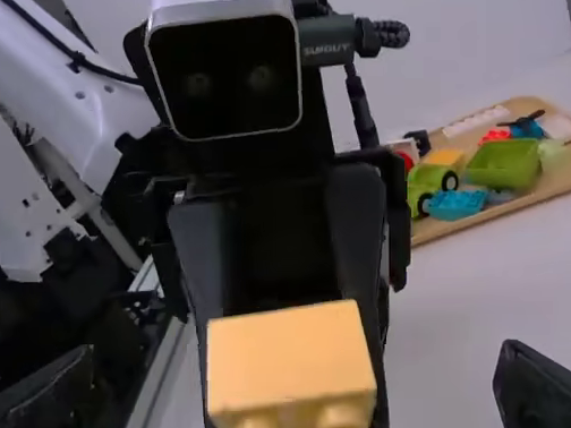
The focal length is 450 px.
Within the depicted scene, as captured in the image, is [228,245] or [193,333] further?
[193,333]

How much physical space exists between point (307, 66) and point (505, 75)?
754 millimetres

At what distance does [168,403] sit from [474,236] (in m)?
0.374

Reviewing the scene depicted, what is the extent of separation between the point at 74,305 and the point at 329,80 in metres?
0.551

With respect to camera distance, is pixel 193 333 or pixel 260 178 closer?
pixel 260 178

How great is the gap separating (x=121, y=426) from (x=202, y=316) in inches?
15.27

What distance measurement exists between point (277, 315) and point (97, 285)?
1.288ft

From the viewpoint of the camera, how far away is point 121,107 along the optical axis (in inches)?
10.90

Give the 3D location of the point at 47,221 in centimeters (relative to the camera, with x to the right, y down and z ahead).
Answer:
(-21.2, 0.6, 39.8)

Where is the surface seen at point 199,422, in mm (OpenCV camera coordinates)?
(-83, 204, 437)

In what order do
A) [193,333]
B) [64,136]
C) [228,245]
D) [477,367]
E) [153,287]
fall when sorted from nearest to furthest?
[228,245], [64,136], [477,367], [193,333], [153,287]

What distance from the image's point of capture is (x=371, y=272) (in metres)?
0.127

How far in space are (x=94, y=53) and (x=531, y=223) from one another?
426 millimetres

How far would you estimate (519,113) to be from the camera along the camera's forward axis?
637 millimetres

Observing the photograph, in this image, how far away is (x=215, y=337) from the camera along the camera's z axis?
3.72 inches

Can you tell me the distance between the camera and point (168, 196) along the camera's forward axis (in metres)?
0.178

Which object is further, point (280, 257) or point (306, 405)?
point (280, 257)

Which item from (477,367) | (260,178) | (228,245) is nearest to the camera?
(228,245)

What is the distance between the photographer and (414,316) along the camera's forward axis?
421 millimetres

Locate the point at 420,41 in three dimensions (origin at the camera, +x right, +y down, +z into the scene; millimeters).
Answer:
(230, -293, 740)

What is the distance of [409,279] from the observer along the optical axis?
467mm

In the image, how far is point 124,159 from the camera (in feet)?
0.878

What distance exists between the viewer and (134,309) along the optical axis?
0.585 m
